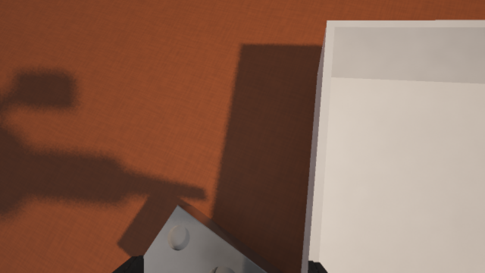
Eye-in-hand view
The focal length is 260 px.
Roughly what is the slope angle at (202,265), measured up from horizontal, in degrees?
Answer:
0
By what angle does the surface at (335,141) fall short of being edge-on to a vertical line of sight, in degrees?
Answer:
90
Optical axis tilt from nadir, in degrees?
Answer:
20
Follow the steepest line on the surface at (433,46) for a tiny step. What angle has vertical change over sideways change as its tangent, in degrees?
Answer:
90
